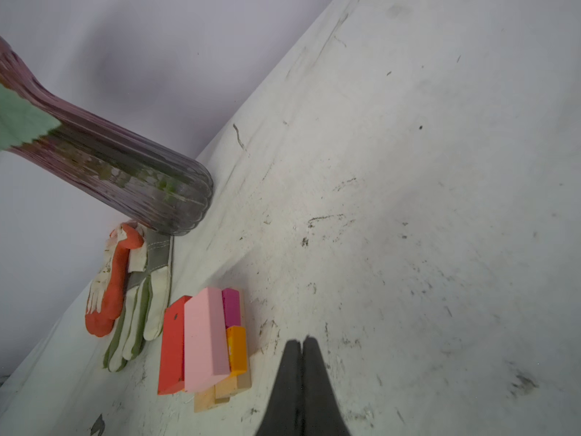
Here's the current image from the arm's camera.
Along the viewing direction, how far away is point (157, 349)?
It's about 28.4 centimetres away.

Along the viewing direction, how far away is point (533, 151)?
It's about 13.2 centimetres away.

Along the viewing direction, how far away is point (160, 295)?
It's about 30.9 centimetres away.

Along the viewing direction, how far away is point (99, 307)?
It's about 37.0 centimetres away.

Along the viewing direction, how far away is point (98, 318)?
It's about 36.5 centimetres away.

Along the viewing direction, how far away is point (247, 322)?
It's about 21.7 centimetres away.

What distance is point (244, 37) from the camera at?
Roughly 34.9 centimetres.

